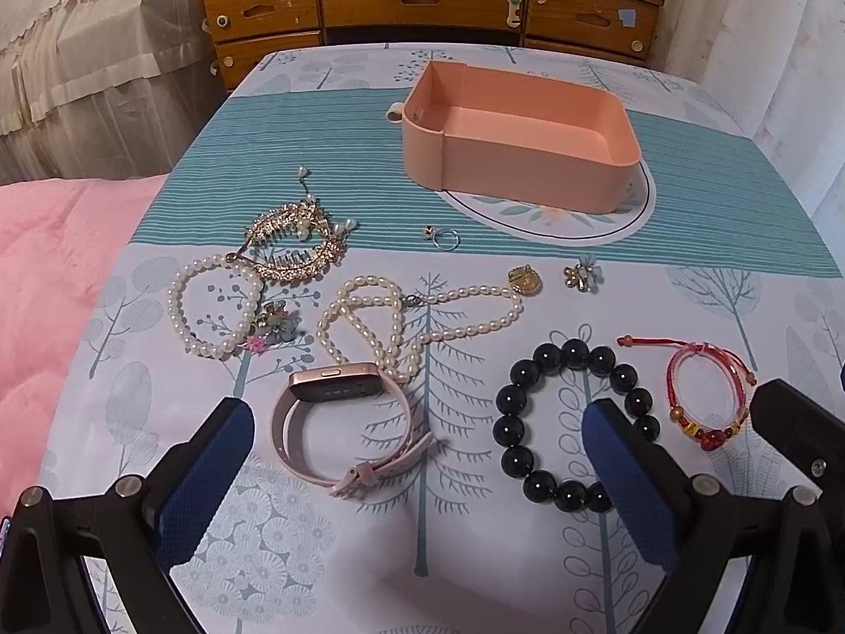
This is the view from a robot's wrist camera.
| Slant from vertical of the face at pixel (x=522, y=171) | 2 deg |
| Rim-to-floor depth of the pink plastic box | 0.046 meters |
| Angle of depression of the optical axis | 58 deg |
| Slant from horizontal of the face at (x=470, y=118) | 3 deg |
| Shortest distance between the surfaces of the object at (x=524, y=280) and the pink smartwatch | 0.091 meters |
